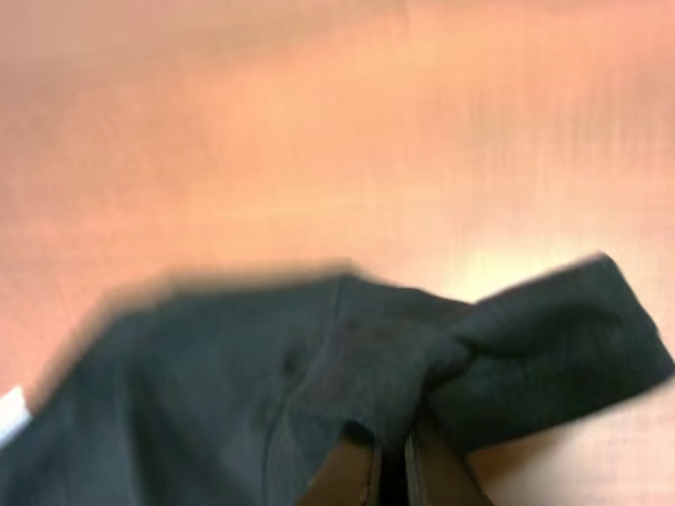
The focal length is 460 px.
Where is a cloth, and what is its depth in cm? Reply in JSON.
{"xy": [197, 412], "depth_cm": 24.1}
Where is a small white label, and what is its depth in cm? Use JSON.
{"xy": [4, 419], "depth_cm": 26.6}
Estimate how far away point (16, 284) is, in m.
0.302
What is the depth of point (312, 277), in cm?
25.4
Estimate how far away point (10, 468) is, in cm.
25.1
